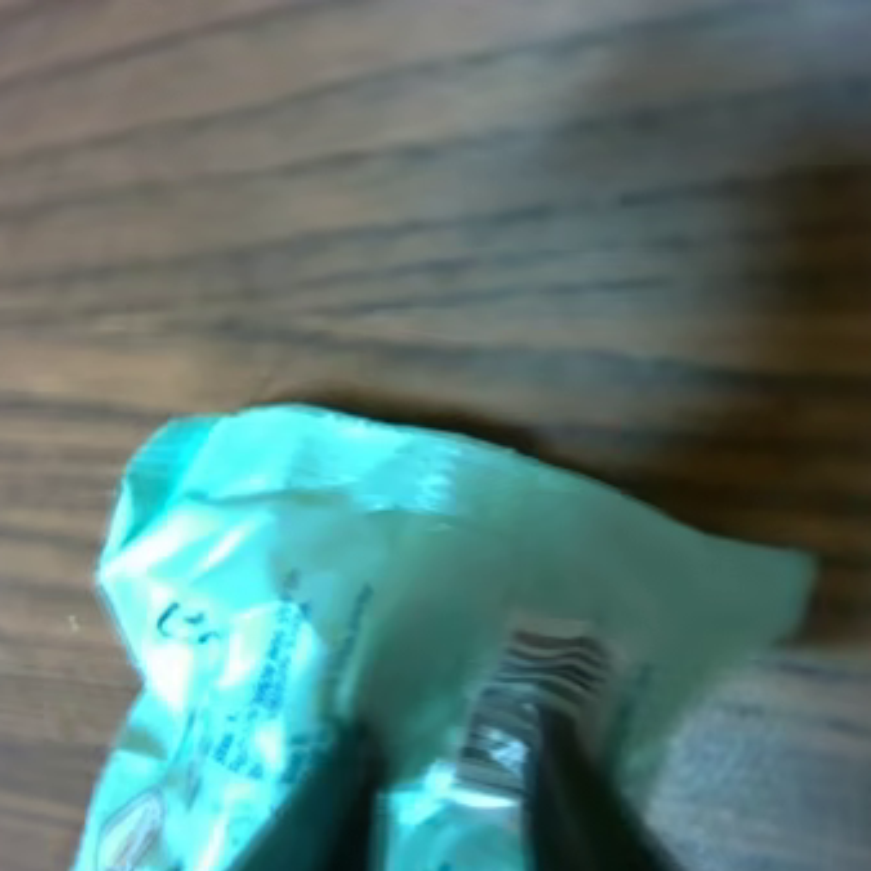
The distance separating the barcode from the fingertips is 16 mm.
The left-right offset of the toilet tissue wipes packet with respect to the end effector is 9 mm left.
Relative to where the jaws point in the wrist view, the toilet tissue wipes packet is 22 mm up.
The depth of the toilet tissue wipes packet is 91 mm.
